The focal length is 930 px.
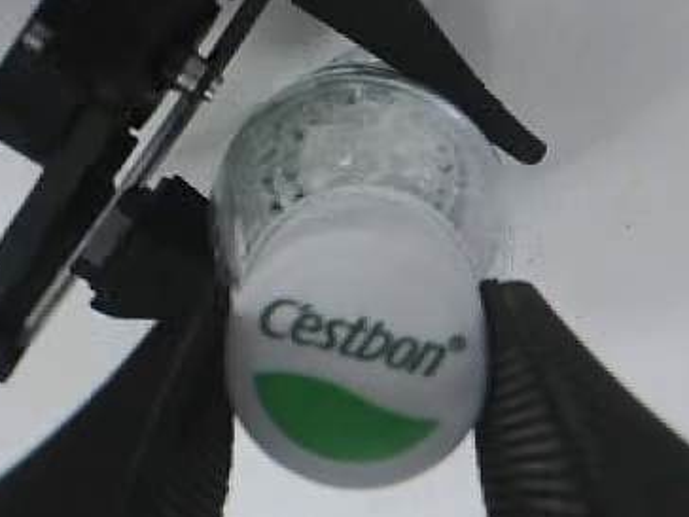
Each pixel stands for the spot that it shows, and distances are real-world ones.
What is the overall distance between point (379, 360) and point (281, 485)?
0.702ft

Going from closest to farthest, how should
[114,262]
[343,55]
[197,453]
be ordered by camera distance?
[197,453] → [114,262] → [343,55]

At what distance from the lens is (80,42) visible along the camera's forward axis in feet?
0.54

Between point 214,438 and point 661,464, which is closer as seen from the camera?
point 661,464

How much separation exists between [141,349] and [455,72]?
11.8 centimetres

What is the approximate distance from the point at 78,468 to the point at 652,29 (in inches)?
9.08

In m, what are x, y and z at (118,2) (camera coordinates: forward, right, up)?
(0.164, -0.041, 0.046)

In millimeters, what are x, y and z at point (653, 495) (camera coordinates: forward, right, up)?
(75, 24, -18)

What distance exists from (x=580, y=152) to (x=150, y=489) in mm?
219

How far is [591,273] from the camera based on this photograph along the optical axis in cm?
28.3

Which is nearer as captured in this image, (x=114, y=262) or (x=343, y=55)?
(x=114, y=262)

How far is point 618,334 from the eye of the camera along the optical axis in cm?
28.7

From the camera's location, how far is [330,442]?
10.9 cm

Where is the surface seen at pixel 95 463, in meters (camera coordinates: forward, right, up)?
(0.081, -0.021, -0.017)

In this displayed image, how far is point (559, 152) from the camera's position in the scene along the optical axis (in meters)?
0.28

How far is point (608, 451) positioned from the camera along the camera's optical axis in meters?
0.08

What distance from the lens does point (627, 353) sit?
28.8 cm

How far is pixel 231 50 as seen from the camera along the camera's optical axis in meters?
0.19

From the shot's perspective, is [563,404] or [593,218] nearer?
[563,404]

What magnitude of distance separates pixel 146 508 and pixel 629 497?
39 millimetres

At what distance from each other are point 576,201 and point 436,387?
0.18 m

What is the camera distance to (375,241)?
0.10m

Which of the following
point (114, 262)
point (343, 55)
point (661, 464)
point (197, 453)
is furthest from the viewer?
point (343, 55)
